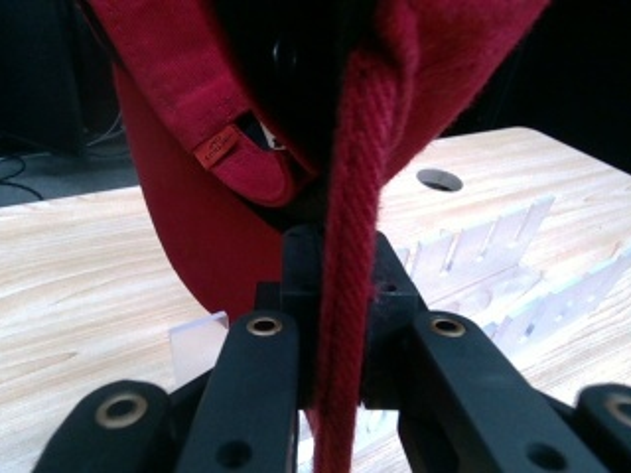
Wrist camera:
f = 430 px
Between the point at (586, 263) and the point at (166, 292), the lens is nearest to the point at (166, 292).
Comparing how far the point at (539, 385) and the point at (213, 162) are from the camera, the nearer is the point at (213, 162).
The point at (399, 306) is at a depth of 7.8 cm.
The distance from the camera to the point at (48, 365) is 23.3 cm.
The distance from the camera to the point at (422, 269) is 27.9 cm.
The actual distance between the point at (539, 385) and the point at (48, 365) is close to 29.4 cm.
